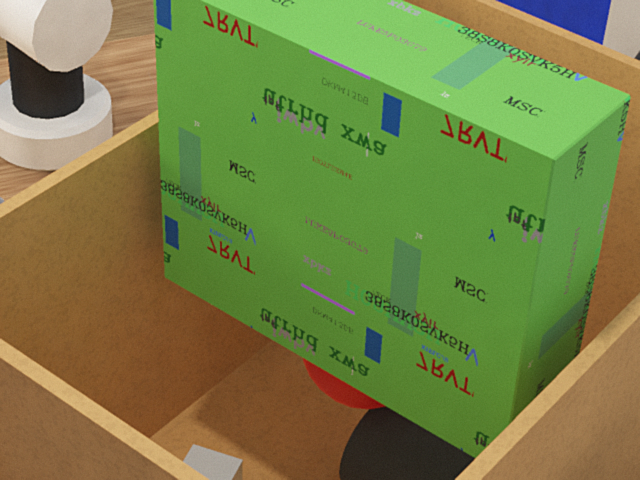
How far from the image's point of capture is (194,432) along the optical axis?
0.855 meters

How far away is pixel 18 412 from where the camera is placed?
60.2cm

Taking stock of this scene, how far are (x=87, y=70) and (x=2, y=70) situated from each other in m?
0.066

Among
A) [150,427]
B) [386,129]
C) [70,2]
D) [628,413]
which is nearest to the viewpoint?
[386,129]

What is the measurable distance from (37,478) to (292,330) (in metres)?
0.148

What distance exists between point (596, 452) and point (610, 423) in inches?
0.60

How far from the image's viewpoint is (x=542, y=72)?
0.595 m

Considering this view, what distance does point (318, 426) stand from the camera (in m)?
0.863

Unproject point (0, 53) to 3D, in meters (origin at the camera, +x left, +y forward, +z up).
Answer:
(0.579, 2.632, 0.338)

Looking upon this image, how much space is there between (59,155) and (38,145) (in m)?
0.017

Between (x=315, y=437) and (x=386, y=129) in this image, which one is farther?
(x=315, y=437)

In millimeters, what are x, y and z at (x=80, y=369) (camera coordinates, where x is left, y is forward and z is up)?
(126, 762, -68)

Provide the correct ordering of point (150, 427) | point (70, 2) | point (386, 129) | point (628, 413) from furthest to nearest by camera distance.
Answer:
point (70, 2), point (150, 427), point (628, 413), point (386, 129)

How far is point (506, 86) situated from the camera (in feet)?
1.921

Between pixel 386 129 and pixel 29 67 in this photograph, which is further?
pixel 29 67

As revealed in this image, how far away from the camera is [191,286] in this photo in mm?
742

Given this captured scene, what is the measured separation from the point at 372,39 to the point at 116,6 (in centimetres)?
223.5

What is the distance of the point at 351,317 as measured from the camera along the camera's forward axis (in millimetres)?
670

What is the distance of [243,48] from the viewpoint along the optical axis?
0.629m

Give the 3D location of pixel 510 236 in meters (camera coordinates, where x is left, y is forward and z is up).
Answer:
(-0.076, 0.580, 0.001)

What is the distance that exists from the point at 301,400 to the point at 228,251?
19.8 cm

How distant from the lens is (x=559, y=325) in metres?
0.631
